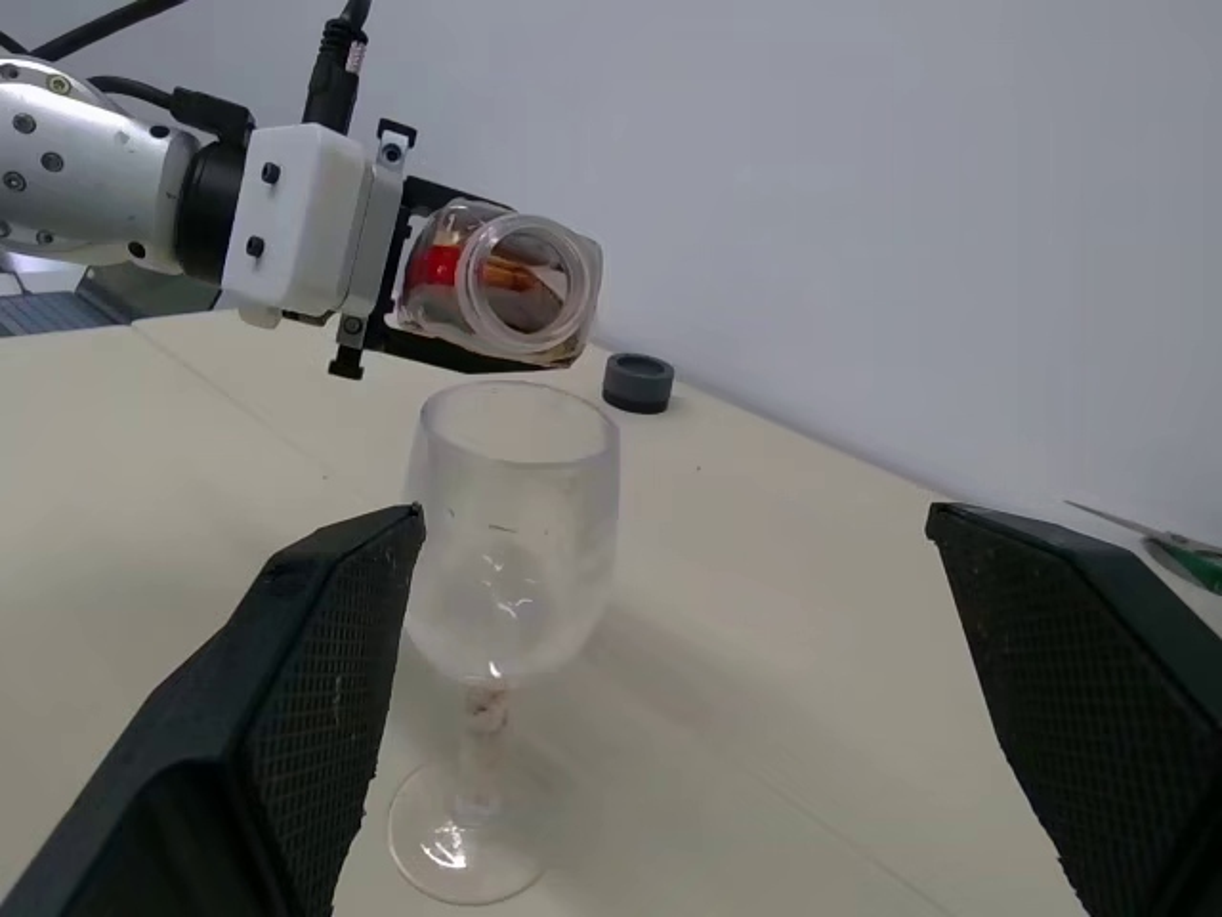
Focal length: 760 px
The picture puts the small grey cap located at (638,381) at a depth of 25 inches.
Side to side, the width of the bottle located at (503,285) is about 2 inches.
The estimated width of the small grey cap located at (638,381) is 2 inches.
